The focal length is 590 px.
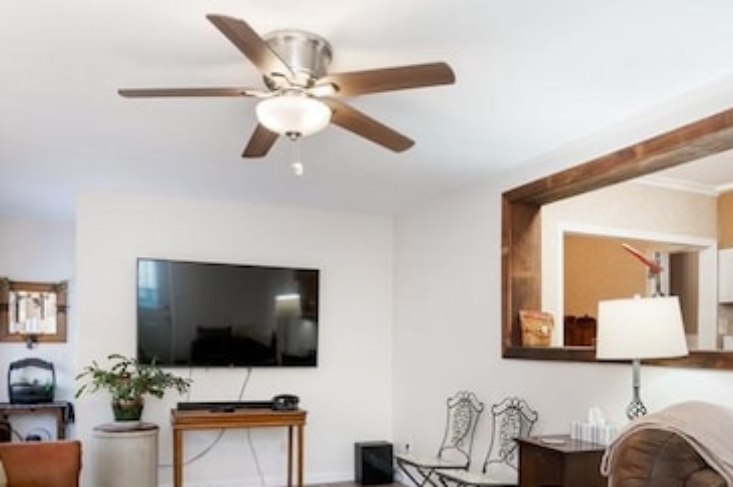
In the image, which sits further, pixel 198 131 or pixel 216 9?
pixel 198 131

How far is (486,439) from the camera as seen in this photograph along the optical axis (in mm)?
4088

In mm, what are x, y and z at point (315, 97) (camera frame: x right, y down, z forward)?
(-195, -543, 2338)

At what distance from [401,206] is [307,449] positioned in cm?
233

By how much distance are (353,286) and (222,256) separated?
1.23 meters

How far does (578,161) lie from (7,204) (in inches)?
189

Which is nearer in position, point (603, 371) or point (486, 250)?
point (603, 371)

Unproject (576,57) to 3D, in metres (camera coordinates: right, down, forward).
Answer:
(0.87, -0.76, 2.57)

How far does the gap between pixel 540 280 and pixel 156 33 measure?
2.86m

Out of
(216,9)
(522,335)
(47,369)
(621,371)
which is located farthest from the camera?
(47,369)

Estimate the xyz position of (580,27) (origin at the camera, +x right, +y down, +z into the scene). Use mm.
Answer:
(804, -796, 2336)

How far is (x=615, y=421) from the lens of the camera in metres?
3.09

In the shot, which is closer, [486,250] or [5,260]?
[486,250]

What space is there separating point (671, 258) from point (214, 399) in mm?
4246

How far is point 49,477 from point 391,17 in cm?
286

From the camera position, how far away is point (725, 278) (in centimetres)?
488

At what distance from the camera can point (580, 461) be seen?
9.27 ft

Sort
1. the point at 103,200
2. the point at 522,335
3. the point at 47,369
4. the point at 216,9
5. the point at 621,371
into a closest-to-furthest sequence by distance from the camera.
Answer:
the point at 216,9 < the point at 621,371 < the point at 522,335 < the point at 103,200 < the point at 47,369

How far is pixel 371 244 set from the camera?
561 cm

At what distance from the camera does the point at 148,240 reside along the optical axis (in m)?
4.84

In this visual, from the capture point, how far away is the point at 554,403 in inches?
139

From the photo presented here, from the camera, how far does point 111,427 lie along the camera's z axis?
4.14 metres

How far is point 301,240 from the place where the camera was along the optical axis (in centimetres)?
534
